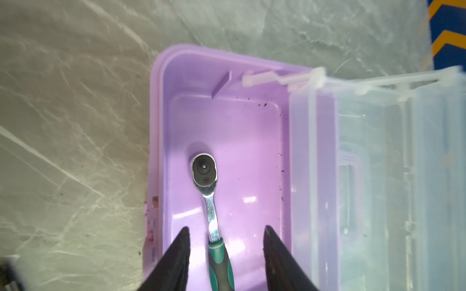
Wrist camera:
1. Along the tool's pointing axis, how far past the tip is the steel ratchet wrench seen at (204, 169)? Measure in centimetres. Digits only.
7.2
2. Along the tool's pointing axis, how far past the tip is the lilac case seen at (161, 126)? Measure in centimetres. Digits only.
3.3
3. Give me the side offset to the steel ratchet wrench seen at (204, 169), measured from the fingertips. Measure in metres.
0.021 to the left
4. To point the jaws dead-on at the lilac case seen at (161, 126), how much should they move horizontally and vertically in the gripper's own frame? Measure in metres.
0.039 to the left; 0.051 up
